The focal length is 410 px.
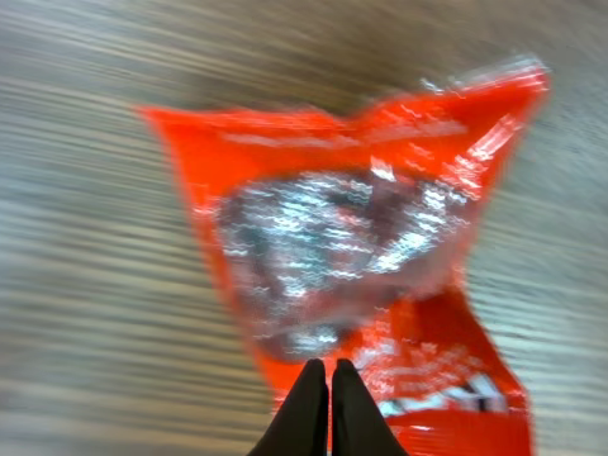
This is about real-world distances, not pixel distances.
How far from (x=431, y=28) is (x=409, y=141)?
0.036 metres

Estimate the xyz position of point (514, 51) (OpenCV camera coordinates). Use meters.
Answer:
(0.070, -0.059, 0.132)

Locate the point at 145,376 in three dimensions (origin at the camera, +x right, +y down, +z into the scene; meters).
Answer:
(-0.075, 0.071, 0.200)

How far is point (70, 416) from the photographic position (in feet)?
0.701

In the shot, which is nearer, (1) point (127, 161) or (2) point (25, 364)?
(1) point (127, 161)

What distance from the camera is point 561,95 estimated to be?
0.451 ft

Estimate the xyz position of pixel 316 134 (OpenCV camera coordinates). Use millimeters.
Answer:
(4, -33, 144)

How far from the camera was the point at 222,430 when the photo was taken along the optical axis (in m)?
0.218

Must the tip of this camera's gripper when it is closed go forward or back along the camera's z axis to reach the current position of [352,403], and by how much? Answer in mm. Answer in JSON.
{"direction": "back", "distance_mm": 25}

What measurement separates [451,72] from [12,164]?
15.9 centimetres

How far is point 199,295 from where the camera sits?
179mm

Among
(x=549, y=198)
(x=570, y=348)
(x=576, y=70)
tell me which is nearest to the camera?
(x=576, y=70)

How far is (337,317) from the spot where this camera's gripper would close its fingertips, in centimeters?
7.1

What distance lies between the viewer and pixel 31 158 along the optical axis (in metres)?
0.153

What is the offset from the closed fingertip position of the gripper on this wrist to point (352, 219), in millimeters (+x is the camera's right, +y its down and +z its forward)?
(12, -38, 56)

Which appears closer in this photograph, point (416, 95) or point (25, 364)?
point (416, 95)

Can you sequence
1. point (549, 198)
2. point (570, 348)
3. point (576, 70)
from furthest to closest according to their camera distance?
point (570, 348) → point (549, 198) → point (576, 70)

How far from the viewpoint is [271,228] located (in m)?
0.155

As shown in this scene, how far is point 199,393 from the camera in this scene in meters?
0.205

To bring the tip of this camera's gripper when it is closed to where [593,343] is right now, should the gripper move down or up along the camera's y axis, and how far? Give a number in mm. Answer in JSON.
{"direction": "down", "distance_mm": 21}

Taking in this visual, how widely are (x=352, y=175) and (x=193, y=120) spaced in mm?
59

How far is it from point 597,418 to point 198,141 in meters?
0.246

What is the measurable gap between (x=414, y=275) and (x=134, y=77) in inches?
4.84

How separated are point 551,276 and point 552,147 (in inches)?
2.32

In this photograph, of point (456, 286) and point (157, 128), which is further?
point (456, 286)

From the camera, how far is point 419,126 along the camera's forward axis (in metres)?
0.140

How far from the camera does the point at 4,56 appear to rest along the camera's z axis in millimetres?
137
